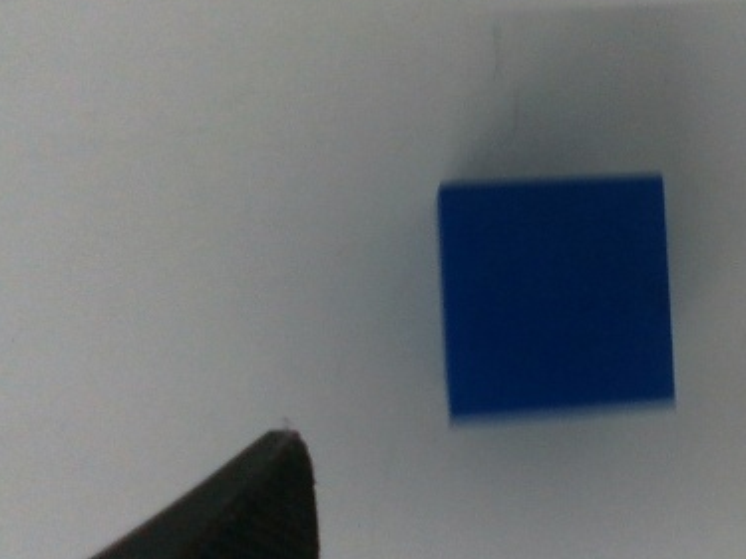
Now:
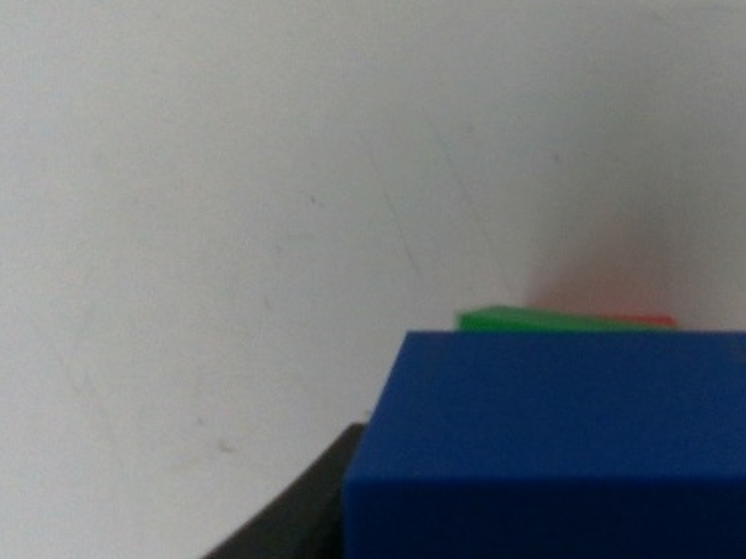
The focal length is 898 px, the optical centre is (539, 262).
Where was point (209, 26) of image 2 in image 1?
out of view
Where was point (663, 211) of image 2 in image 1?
out of view
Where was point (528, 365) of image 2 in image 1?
moved
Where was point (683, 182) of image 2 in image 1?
out of view
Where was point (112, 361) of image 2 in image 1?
out of view
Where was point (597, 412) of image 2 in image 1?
moved
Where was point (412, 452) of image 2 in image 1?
on the gripper
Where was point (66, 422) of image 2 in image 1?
out of view
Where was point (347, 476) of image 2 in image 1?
on the gripper
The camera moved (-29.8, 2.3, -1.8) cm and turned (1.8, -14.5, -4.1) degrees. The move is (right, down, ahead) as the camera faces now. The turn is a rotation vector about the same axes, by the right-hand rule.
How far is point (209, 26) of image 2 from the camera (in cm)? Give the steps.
In image 1: out of view, so can't triangulate
Depth ≈ 29.6 cm
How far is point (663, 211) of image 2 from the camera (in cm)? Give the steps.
In image 1: out of view, so can't triangulate
Depth ≈ 28.8 cm
